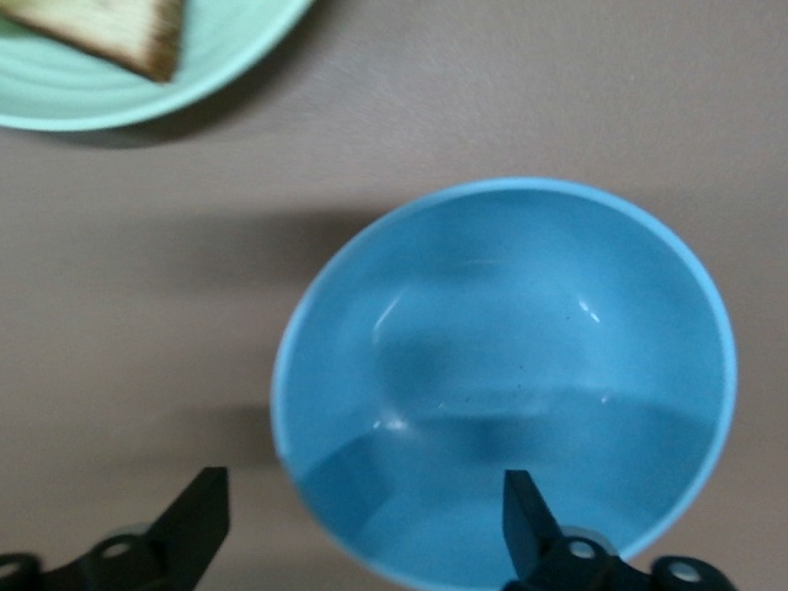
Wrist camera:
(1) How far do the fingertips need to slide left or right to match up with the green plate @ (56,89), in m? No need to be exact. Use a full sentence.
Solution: Relative to the jaws, the side-to-side position of the green plate @ (56,89) is 0.10 m to the left.
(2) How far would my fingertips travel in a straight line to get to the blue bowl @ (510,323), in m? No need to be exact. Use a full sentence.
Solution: Distance from the claw tips to the blue bowl @ (510,323) is estimated at 0.08 m.
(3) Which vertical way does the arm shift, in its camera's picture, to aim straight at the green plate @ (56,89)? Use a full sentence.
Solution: To face the green plate @ (56,89) head-on, the arm should shift in its camera frame up.
